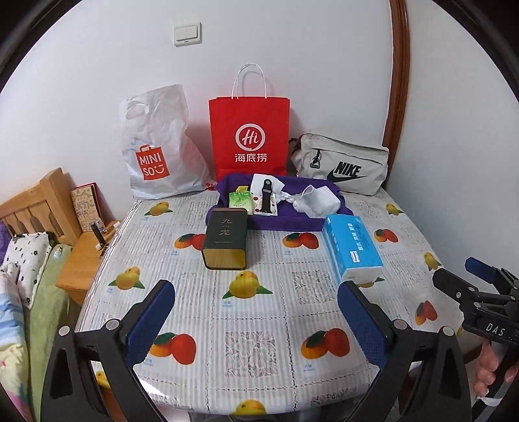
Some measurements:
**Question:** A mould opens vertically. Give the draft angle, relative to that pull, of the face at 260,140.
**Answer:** 0°

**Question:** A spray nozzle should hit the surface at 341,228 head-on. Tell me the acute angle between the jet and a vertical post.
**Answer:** 7°

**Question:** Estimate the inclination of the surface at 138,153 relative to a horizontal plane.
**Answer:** 86°

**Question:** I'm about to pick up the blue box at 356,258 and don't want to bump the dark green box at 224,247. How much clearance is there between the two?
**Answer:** 170 mm

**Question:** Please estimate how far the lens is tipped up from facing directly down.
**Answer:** 54°

